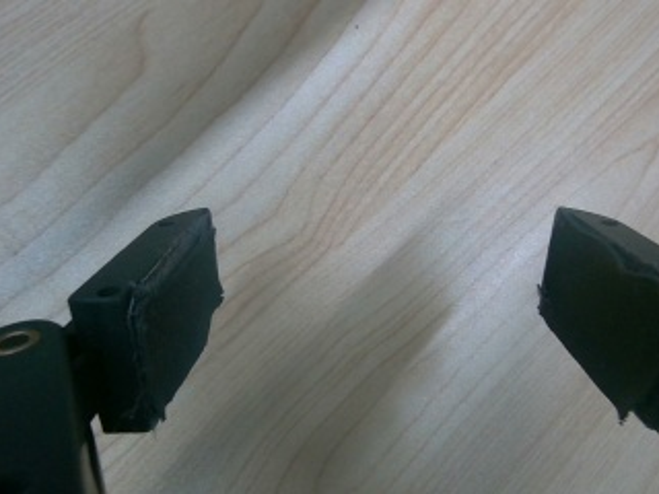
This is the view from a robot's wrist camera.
I wonder if the spot at pixel <536, 89> is further away from the camera than the spot at pixel <200, 315>. Return a boolean. True
What distance is the spot at pixel <431, 138> from the camera at in metres? Answer in a sentence. The photo places the spot at pixel <431, 138> at a depth of 0.132 m.
How far off is the spot at pixel <579, 451> from whoever took this picture in metres? Answer in a sentence. The depth of the spot at pixel <579, 451> is 0.125 m.
Estimate how far from the lens the spot at pixel <303, 85> is. [metres] Answer in a sentence. The photo places the spot at pixel <303, 85> at a depth of 0.130 m.
Compute the depth of the spot at pixel <507, 332> in camera coordinates. [metres] Answer in a sentence. The spot at pixel <507, 332> has a depth from the camera of 0.127 m.
What depth would a depth sensor at the camera report for the spot at pixel <229, 165> in metres? Answer in a sentence. The camera sees the spot at pixel <229, 165> at a depth of 0.125 m.
